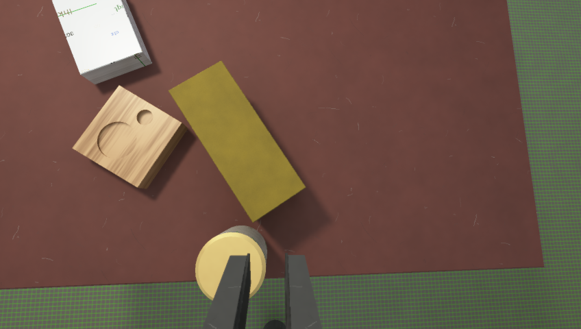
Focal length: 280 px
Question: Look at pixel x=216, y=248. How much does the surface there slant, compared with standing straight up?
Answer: 90 degrees.

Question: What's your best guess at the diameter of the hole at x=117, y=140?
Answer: 5 cm.

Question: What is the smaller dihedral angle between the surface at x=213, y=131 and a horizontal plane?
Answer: 0 degrees.

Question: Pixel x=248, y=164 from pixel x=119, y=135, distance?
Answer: 19 cm.

